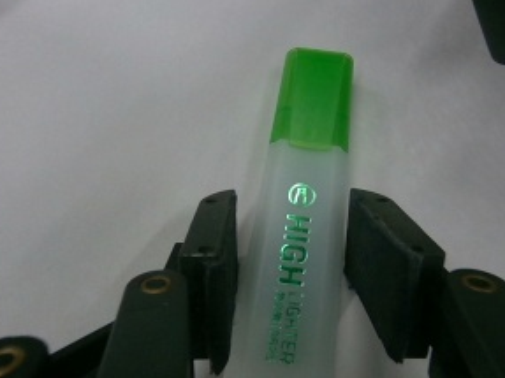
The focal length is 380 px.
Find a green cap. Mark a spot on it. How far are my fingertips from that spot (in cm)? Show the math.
Where the fingertips would meet: pixel (294, 220), depth ≈ 11.4 cm
Green cap: pixel (312, 113), depth ≈ 11.9 cm
Forward = object depth - fingertip depth = 11.9 - 11.4 = 0.5 cm
Right of the fingertips ≈ 0.6 cm
Down from the fingertips ≈ -3.3 cm
Total distance = √(forward² + right² + down²) = √(0.5² + 0.6² + (-3.3)²) = 3.4 cm
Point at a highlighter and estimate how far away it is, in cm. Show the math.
Location: (278, 375)
Edge pixels: (253, 225), (344, 237)
Size in the image = √((344 - 253)² + (237 - 225)²) = 92 px
True size ≈ 2.2 cm
Distance from the camera = focal length × true size / size in the image = 380 × 2.2 / 92 = 9.1 cm
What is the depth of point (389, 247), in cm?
7.4
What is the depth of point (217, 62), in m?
0.15
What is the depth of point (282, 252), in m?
0.10
